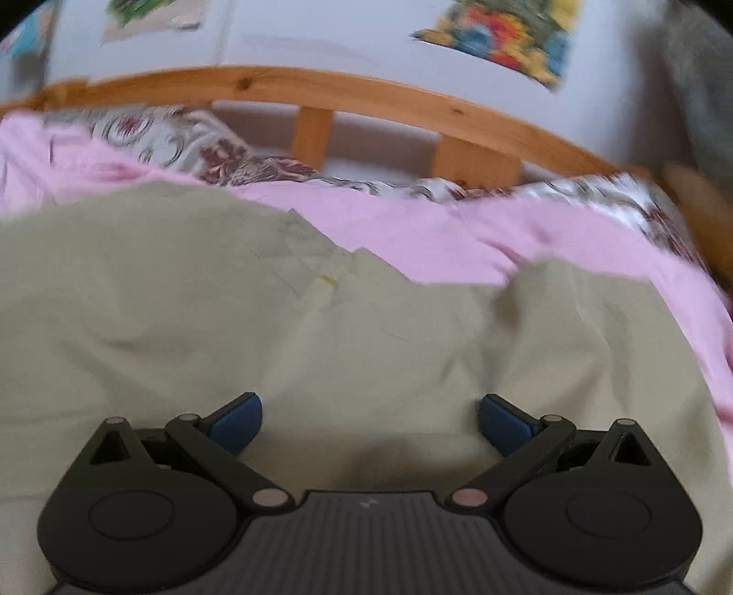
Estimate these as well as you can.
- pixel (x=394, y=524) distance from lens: 0.05 m
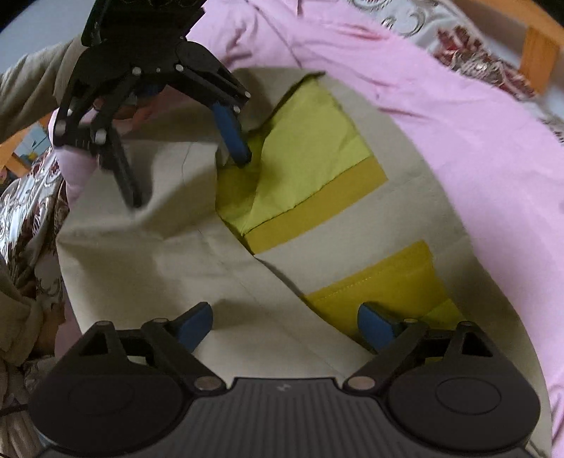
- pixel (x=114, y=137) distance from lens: 0.13 m
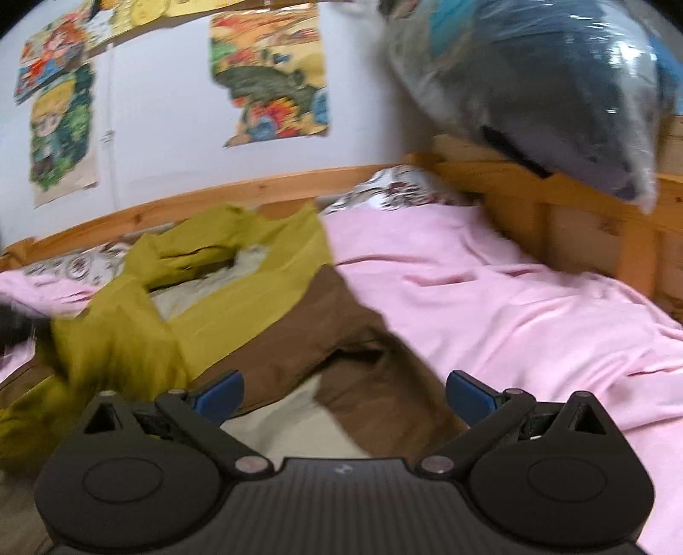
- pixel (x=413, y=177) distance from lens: 0.48 m
